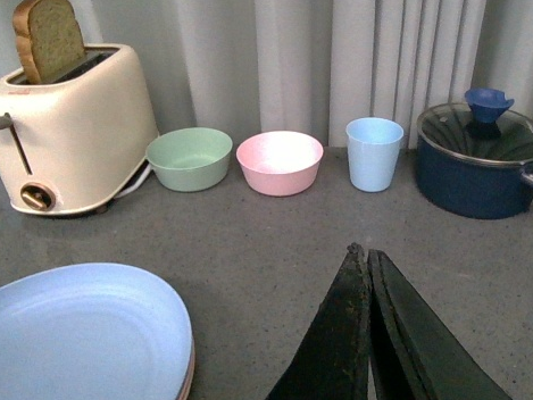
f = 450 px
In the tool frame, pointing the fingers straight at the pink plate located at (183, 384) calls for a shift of 10.5 centimeters left and 23.1 centimeters down.
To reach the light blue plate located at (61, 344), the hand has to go left.
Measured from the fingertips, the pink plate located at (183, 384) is 28.3 centimeters away.
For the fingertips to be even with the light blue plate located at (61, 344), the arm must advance 17.5 centimeters.
